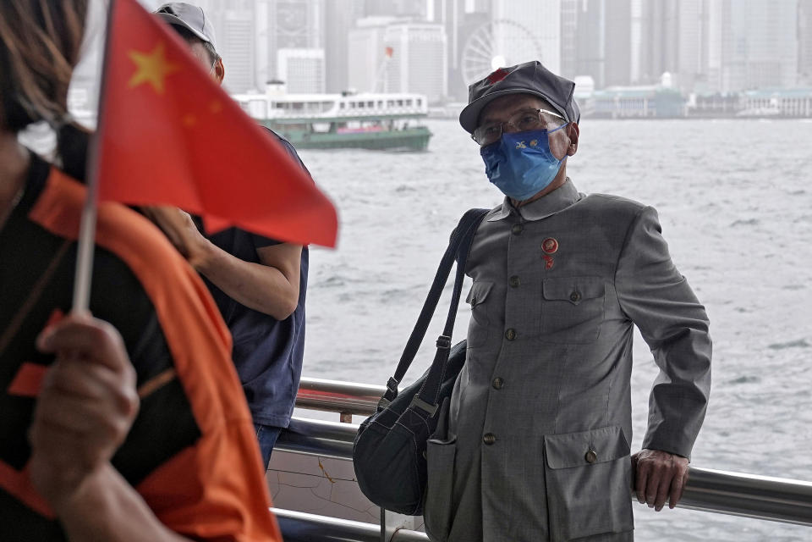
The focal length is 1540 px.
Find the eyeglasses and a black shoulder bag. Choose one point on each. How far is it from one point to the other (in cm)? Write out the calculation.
Eyeglasses: at (518, 125), depth ~ 248.5 cm
Black shoulder bag: at (419, 400), depth ~ 236.8 cm
Difference across the image ~ 46.3 cm
Depth difference = 248.5 - 236.8 = 11.7 cm
Total distance = sqrt(difference across the image**2 + depth difference**2) = sqrt(46.3**2 + 11.7**2) = 47.8 cm
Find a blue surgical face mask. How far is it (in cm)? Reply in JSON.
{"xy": [521, 163], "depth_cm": 243.9}
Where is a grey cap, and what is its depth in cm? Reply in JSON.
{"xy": [520, 85], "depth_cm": 242.6}
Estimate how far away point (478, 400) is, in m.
2.327
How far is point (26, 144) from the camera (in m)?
1.494
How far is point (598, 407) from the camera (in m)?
2.259
